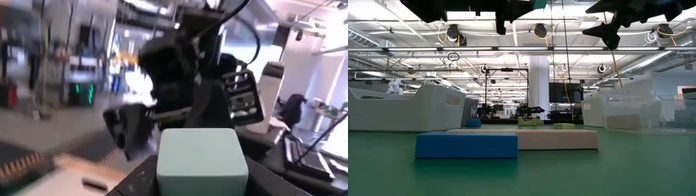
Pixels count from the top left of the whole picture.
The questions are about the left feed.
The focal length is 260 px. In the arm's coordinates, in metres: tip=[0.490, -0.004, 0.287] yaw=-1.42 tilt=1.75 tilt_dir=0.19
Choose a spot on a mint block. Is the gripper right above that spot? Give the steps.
Mint block: at (201, 181)
Where the gripper would land: (196, 172)
Gap right in the picture ≈ -0.003 m
Gap up in the picture ≈ -0.024 m
Picture right, in the arm's axes = (cos(yaw), sin(yaw)) = (cos(-1.42), sin(-1.42)) = (0.150, -0.989)
Picture up, in the arm's axes = (-sin(yaw), cos(yaw)) = (0.989, 0.150)
Move = gap right × picture right + gap up × picture up = -0.003 × (0.150, -0.989) + (-0.024) × (0.989, 0.150) = (-0.024, -0.001) m
Target = tip + move = (0.490, -0.004) + (-0.024, -0.001) = (0.466, -0.005) m
Length of the move = √((-0.024)² + (-0.001)²) = 0.024 m
Lined up (within 0.02 m)? 0.024 ≥ 0.02, so no
